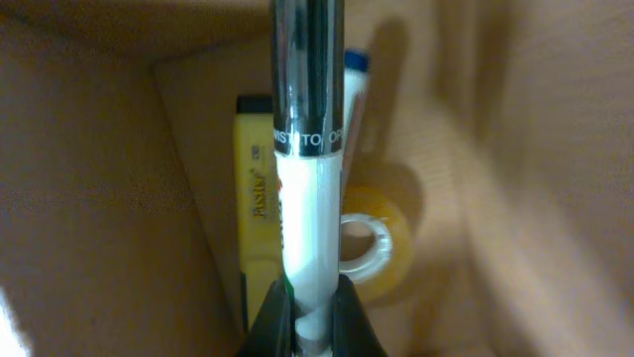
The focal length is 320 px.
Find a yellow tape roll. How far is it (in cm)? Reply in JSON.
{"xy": [367, 203], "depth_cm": 15.6}
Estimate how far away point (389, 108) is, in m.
0.157
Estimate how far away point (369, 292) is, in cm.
16.7
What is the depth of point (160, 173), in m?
0.147
